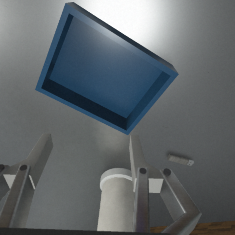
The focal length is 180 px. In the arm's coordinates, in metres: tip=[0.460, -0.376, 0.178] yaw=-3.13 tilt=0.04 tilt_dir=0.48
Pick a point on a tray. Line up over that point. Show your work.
Tray: pixel (102, 71)
Going straight down, the gripper lands at: (105, 74)
Offset right in the image ≈ -0.005 m
Offset up in the image ≈ 0.004 m
Image right, in the arm's axes = (cos(yaw), sin(yaw)) = (cos(-3.13), sin(-3.13)) = (-1.000, -0.012)
Image up, in the arm's axes = (-sin(yaw), cos(yaw)) = (0.012, -1.000)
Move = offset right · image right + offset up · image up = -0.005 · (-1.000, -0.012) + 0.004 · (0.012, -1.000) = (0.005, -0.004) m
Target = tip + move = (0.460, -0.376) + (0.005, -0.004) = (0.465, -0.380) m
Distance to move = √(0.005² + (-0.004)²) = 0.006 m
Lined up already (within 0.02 m)? 0.006 < 0.02, so yes
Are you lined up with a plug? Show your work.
Plug: pixel (180, 160)
Going straight down, the gripper lands at: (105, 74)
Offset right in the image ≈ 0.150 m
Offset up in the image ≈ -0.174 m
Image right, in the arm's axes = (cos(yaw), sin(yaw)) = (cos(-3.13), sin(-3.13)) = (-1.000, -0.012)
Image up, in the arm's axes = (-sin(yaw), cos(yaw)) = (0.012, -1.000)
Move = offset right · image right + offset up · image up = 0.150 · (-1.000, -0.012) + (-0.174) · (0.012, -1.000) = (-0.152, 0.172) m
Target = tip + move = (0.460, -0.376) + (-0.152, 0.172) = (0.308, -0.204) m
Distance to move = √((-0.152)² + 0.172²) = 0.230 m
Lined up (within 0.02 m)? 0.230 ≥ 0.02, so no
